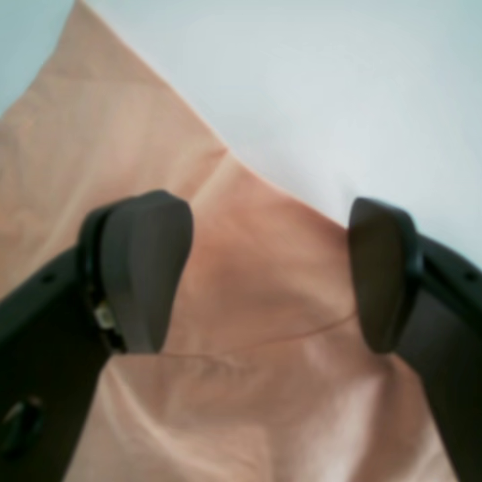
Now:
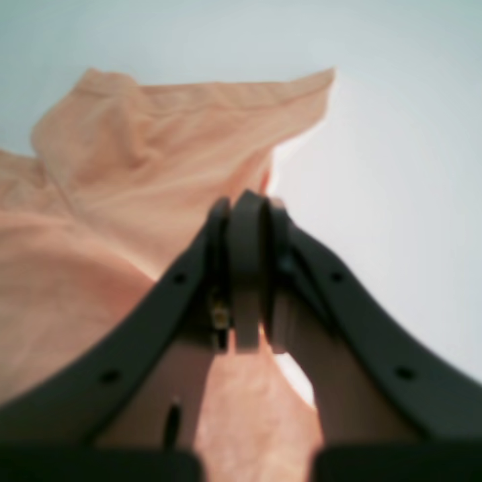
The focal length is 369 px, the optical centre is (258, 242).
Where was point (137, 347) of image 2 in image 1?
on the gripper
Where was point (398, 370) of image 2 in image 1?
on the gripper
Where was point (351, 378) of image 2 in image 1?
on the gripper
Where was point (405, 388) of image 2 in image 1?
on the gripper
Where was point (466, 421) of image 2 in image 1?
on the gripper
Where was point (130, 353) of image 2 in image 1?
on the gripper
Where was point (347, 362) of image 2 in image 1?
on the gripper
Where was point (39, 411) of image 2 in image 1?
on the gripper
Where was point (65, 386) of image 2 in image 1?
on the gripper
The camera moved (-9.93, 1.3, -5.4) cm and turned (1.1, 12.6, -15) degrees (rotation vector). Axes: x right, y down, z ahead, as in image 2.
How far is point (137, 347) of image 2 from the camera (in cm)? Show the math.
Same point in image 1: it moves with the camera, so can't triangulate
Depth by eye ≈ 6.5 cm
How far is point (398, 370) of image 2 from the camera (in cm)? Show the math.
Same point in image 1: it moves with the camera, so can't triangulate
Depth by eye ≈ 5.9 cm
